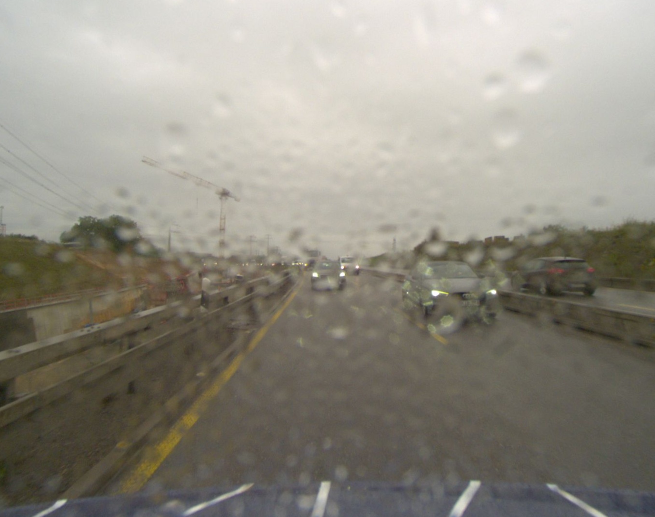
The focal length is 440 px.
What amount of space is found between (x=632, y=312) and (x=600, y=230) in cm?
2953

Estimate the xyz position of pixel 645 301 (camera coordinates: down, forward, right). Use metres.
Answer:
(1.44, 14.86, 10.71)

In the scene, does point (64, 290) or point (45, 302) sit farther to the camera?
point (64, 290)

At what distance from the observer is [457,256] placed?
61.4 m

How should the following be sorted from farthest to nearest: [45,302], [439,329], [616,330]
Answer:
[45,302]
[439,329]
[616,330]

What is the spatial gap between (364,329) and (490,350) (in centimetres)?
328

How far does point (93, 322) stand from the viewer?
6696 cm

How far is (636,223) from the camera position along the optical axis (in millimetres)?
33585

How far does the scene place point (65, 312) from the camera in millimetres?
66596

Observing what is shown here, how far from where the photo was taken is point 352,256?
45.1 m

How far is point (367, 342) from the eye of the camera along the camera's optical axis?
885cm

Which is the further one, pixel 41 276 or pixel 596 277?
pixel 41 276

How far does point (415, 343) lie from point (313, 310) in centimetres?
591

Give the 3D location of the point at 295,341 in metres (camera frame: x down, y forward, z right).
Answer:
(1.69, 8.94, -0.66)

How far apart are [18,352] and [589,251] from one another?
6353 cm

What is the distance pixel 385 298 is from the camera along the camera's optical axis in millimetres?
18077

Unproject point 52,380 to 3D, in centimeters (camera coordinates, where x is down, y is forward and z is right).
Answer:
(95, 342, -214)

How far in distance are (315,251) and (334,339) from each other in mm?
63655

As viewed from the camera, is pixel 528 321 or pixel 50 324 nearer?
pixel 528 321

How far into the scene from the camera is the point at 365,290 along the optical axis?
22653mm

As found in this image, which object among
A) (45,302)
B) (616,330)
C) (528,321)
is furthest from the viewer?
(45,302)

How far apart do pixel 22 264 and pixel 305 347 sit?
3147 inches

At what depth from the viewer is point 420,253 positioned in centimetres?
7850
